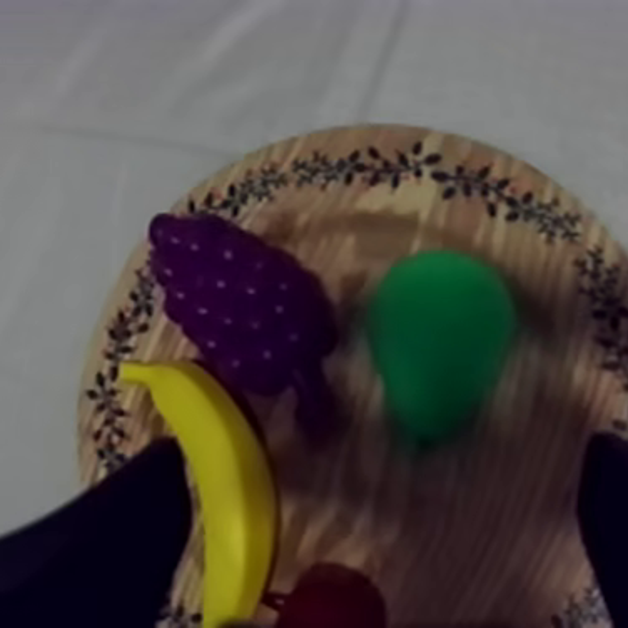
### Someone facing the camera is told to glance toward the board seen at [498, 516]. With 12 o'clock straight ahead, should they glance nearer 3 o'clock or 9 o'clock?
9 o'clock

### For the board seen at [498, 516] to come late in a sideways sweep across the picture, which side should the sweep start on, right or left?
left

